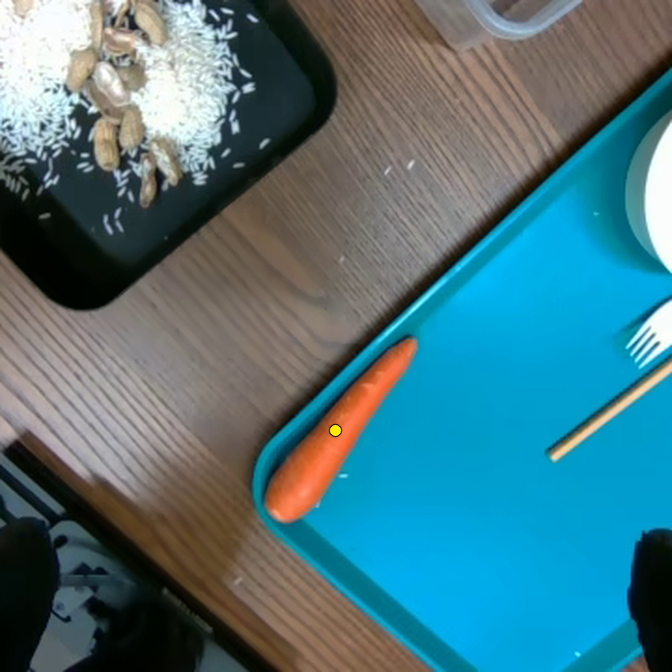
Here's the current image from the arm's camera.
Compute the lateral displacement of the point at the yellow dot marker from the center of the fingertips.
Roughly 6 millimetres to the left for the point at the yellow dot marker.

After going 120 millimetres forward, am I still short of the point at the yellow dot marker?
yes

